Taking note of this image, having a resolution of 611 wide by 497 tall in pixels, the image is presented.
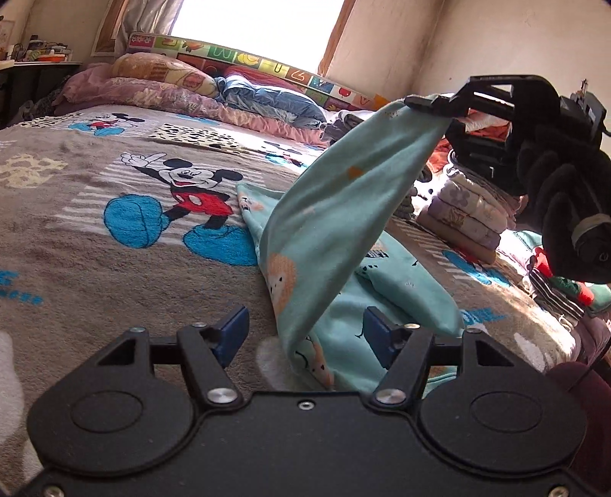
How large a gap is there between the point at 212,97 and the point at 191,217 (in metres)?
1.144

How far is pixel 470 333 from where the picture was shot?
0.274 ft

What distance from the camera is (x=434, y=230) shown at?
0.686 meters

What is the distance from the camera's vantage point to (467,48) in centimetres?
141.1

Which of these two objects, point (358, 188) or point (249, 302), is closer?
point (358, 188)

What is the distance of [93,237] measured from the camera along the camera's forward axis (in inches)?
8.82

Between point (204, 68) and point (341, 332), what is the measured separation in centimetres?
176.2

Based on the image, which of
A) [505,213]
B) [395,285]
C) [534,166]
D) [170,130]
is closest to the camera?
[534,166]

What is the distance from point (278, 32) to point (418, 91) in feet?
3.731

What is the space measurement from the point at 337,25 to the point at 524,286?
1902mm

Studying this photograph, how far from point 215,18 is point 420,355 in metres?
1.963

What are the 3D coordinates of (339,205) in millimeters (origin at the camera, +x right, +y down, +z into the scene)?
(24, -30, 205)

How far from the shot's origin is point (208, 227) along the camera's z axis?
1.061 feet

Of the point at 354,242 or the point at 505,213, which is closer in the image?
the point at 354,242

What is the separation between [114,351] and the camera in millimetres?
70

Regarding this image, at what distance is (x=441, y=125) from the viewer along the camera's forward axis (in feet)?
0.717

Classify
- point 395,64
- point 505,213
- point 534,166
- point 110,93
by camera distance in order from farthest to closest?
point 395,64 > point 110,93 > point 505,213 > point 534,166

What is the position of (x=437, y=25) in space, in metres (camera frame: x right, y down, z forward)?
(1.072, -1.818, 1.622)

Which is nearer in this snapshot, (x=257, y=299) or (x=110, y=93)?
(x=257, y=299)

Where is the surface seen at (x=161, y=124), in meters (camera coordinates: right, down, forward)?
(-0.498, -0.418, 0.822)

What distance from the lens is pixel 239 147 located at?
77.4cm

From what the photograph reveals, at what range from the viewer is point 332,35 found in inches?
60.73

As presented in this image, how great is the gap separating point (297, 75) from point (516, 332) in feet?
5.933
